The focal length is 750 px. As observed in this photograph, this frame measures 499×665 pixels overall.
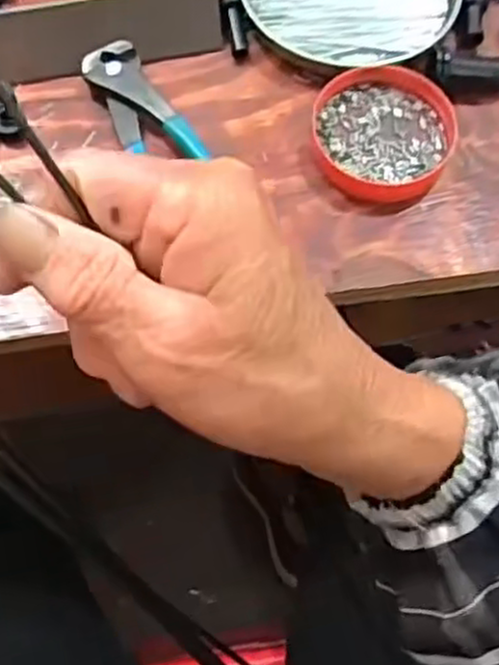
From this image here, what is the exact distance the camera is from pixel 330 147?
17.50 inches

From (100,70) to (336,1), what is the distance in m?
0.158

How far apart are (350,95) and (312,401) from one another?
12.05 inches

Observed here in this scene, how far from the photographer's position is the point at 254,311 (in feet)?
0.641

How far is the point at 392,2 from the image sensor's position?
496mm

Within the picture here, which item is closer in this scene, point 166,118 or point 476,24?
point 166,118

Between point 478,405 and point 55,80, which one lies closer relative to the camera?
point 478,405

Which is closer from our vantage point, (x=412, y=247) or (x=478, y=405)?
(x=478, y=405)

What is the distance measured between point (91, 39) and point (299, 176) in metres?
0.154

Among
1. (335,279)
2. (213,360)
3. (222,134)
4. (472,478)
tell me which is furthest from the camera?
(222,134)

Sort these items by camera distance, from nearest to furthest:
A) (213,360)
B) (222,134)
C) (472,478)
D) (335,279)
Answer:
(213,360) < (472,478) < (335,279) < (222,134)

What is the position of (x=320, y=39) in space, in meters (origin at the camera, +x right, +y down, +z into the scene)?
(0.044, -0.177, 0.476)

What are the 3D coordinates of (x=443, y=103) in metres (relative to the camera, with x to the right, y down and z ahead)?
(0.113, -0.131, 0.448)

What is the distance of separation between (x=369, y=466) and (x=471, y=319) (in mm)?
1143

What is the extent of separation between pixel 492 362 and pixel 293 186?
21.6cm

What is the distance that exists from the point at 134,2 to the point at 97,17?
24 mm

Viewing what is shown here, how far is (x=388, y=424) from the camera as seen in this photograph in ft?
0.713

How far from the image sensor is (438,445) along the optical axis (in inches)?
8.86

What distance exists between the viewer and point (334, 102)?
457 mm

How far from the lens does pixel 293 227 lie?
42.7cm

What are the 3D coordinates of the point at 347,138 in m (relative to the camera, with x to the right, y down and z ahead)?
(0.057, -0.112, 0.449)

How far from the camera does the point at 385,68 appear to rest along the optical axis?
0.463 meters

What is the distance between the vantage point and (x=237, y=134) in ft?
1.493
